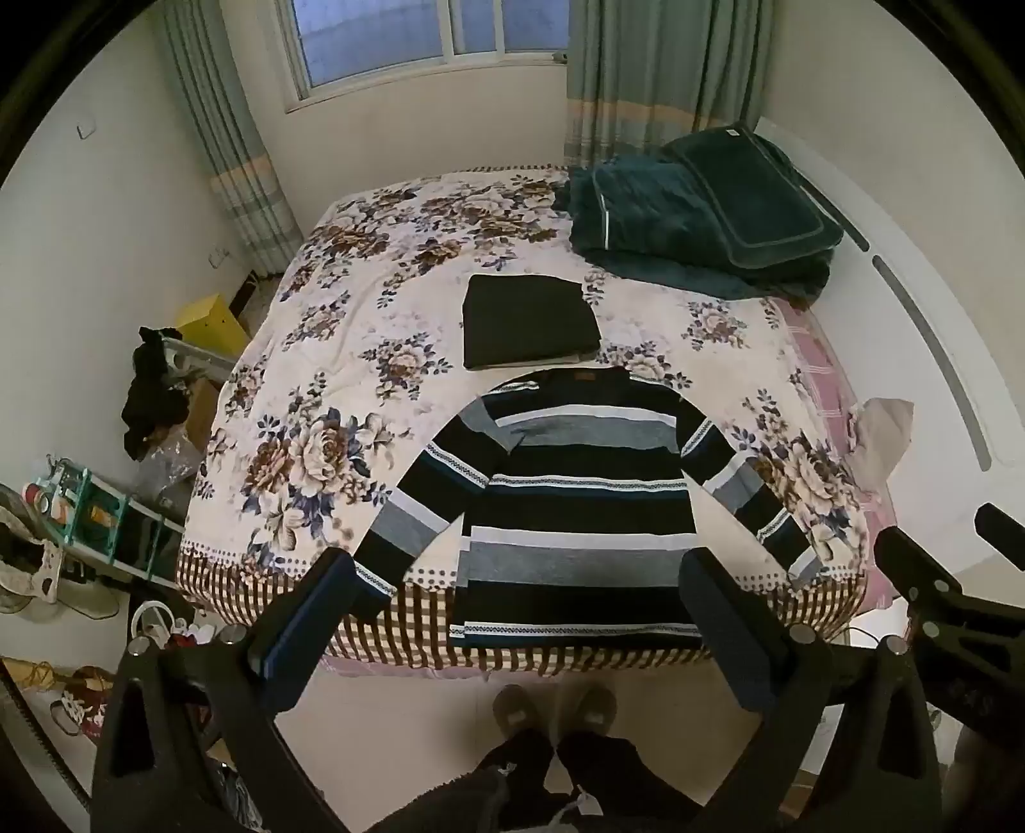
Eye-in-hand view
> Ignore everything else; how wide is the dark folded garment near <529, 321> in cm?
Measured across, the dark folded garment near <529, 321> comes to 30.0 centimeters.
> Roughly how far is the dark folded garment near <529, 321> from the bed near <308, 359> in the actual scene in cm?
Straight-line distance, the dark folded garment near <529, 321> to the bed near <308, 359>: 57.9 centimeters.
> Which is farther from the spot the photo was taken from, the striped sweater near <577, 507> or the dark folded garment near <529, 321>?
Given the striped sweater near <577, 507> and the dark folded garment near <529, 321>, the farther one from the lens is the dark folded garment.
